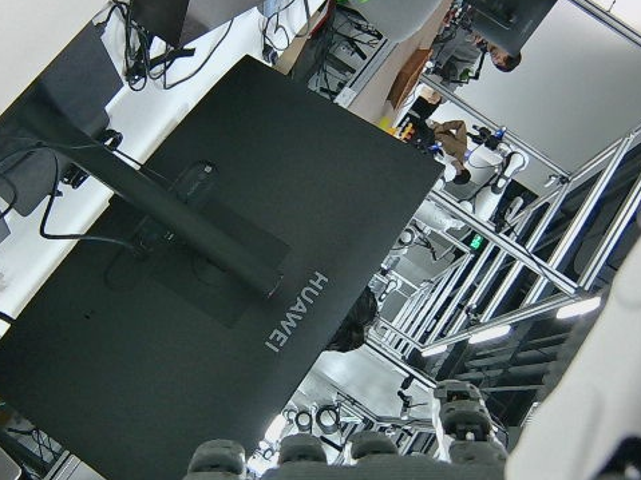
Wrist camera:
Compared with point (55, 346), is point (151, 54) farther from the camera? Yes or no?
=> yes
Compared with point (67, 444), is point (395, 150) farther from the camera? Yes or no?
=> yes
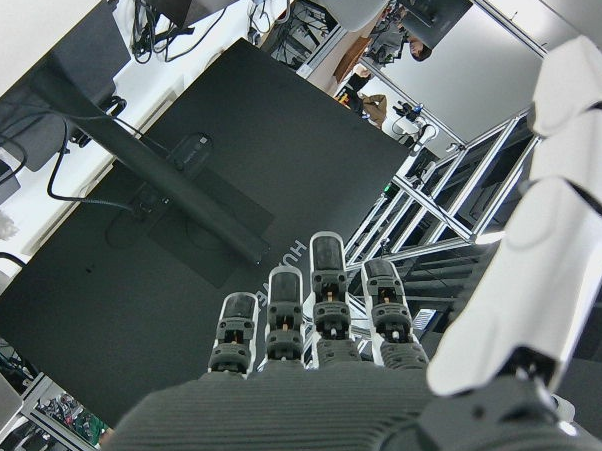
Compared with point (263, 119), is point (514, 404) farther from the camera? Yes or no?
=> no
Compared with point (484, 291), is point (296, 261) farther from the camera? Yes or no?
=> yes
